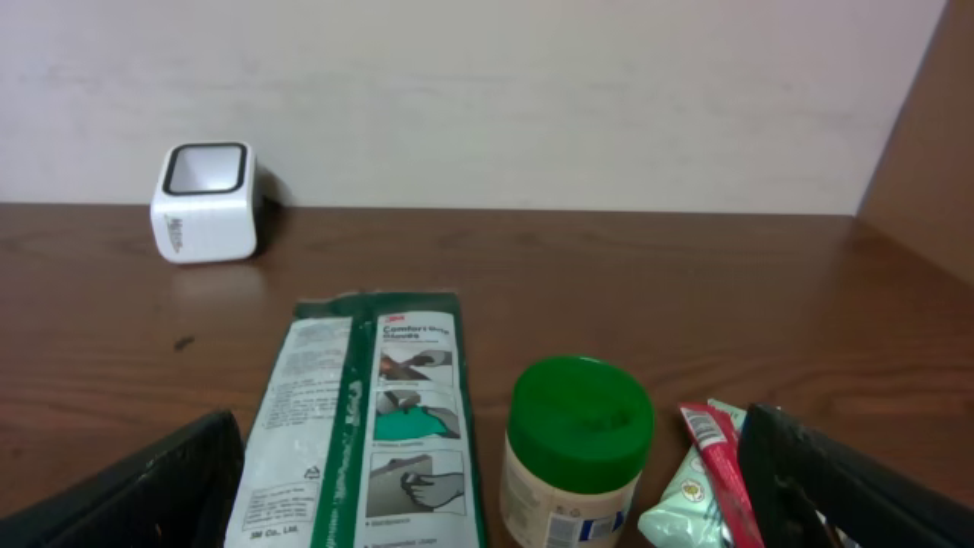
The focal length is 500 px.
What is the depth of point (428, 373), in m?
0.33
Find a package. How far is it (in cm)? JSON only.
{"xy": [359, 480], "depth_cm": 25.9}
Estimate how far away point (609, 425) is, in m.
0.22
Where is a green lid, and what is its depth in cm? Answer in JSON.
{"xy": [580, 426], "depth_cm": 21.6}
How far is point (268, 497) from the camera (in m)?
0.25
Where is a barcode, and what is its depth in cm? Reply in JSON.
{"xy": [708, 434], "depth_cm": 27.3}
